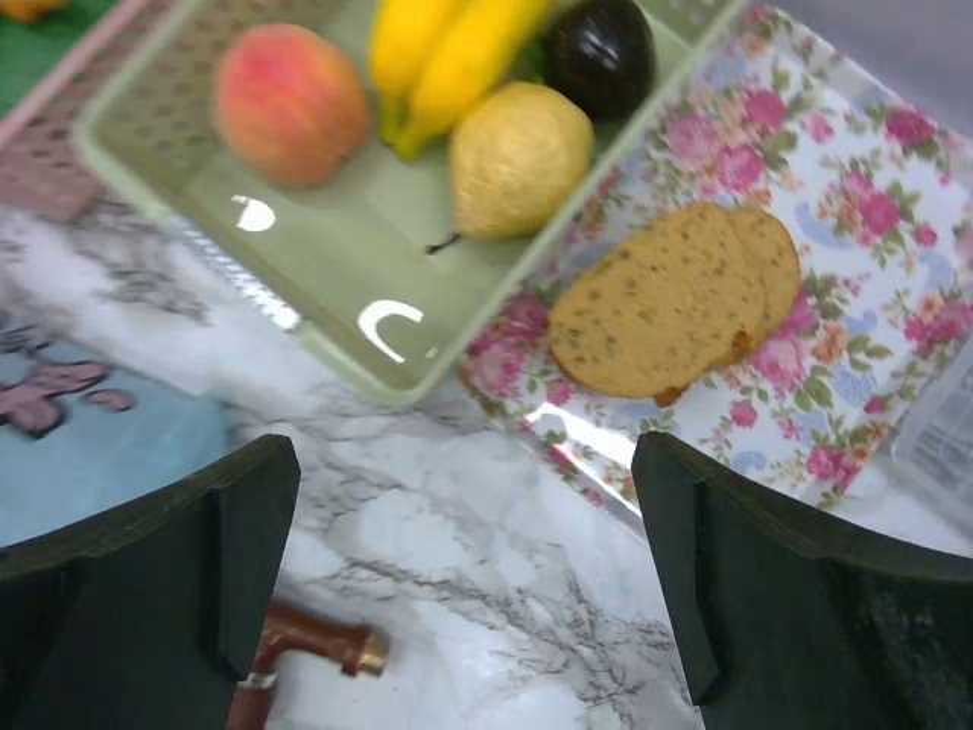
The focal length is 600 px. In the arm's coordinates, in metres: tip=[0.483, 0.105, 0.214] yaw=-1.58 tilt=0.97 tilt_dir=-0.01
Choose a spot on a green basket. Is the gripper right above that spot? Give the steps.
Green basket: at (329, 259)
Spot straight below the gripper: (480, 437)
Gap right in the picture ≈ -0.089 m
Gap up in the picture ≈ 0.105 m
Picture right, in the arm's axes = (cos(yaw), sin(yaw)) = (cos(-1.58), sin(-1.58)) = (-0.009, -1.000)
Picture up, in the arm's axes = (-sin(yaw), cos(yaw)) = (1.000, -0.009)
Move = gap right × picture right + gap up × picture up = -0.089 × (-0.009, -1.000) + 0.105 × (1.000, -0.009) = (0.106, 0.088) m
Target = tip + move = (0.483, 0.105) + (0.106, 0.088) = (0.589, 0.193) m
Length of the move = √(0.106² + 0.088²) = 0.138 m
Lined up (within 0.02 m)? 0.138 ≥ 0.02, so no
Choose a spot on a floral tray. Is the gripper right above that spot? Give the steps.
Floral tray: at (779, 125)
Spot straight below the gripper: (480, 437)
Gap right in the picture ≈ 0.182 m
Gap up in the picture ≈ 0.186 m
Picture right, in the arm's axes = (cos(yaw), sin(yaw)) = (cos(-1.58), sin(-1.58)) = (-0.009, -1.000)
Picture up, in the arm's axes = (-sin(yaw), cos(yaw)) = (1.000, -0.009)
Move = gap right × picture right + gap up × picture up = 0.182 × (-0.009, -1.000) + 0.186 × (1.000, -0.009) = (0.184, -0.184) m
Target = tip + move = (0.483, 0.105) + (0.184, -0.184) = (0.667, -0.079) m
Length of the move = √(0.184² + (-0.184)²) = 0.260 m
Lined up (within 0.02 m)? 0.260 ≥ 0.02, so no
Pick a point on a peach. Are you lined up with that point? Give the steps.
Peach: at (292, 99)
Spot straight below the gripper: (480, 437)
Gap right in the picture ≈ -0.091 m
Gap up in the picture ≈ 0.166 m
Picture right, in the arm's axes = (cos(yaw), sin(yaw)) = (cos(-1.58), sin(-1.58)) = (-0.009, -1.000)
Picture up, in the arm's axes = (-sin(yaw), cos(yaw)) = (1.000, -0.009)
Move = gap right × picture right + gap up × picture up = -0.091 × (-0.009, -1.000) + 0.166 × (1.000, -0.009) = (0.167, 0.090) m
Target = tip + move = (0.483, 0.105) + (0.167, 0.090) = (0.650, 0.195) m
Length of the move = √(0.167² + 0.090²) = 0.190 m
Lined up (within 0.02 m)? 0.190 ≥ 0.02, so no
